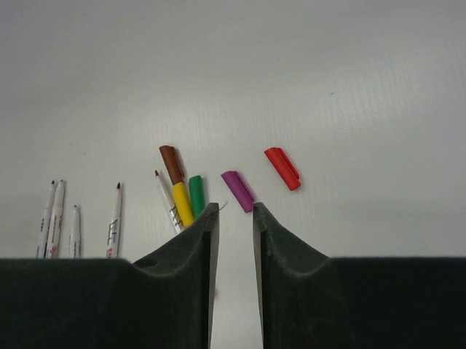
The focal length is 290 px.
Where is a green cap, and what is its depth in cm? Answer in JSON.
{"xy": [196, 190], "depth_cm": 26.8}
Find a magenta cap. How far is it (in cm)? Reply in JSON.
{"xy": [234, 179], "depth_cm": 25.7}
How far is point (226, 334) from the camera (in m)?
0.25
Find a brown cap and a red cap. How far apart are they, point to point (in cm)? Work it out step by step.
Brown cap: pixel (167, 150), depth ≈ 28.1 cm
Red cap: pixel (275, 154), depth ≈ 24.8 cm
Gap across the image ≈ 10.2 cm
Depth gap = 28.1 - 24.8 = 3.3 cm
Straight-line distance = sqrt(gap across the image^2 + depth gap^2) = sqrt(10.2^2 + 3.3^2) = 10.7 cm
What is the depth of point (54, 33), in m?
0.36
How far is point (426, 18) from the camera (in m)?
0.23
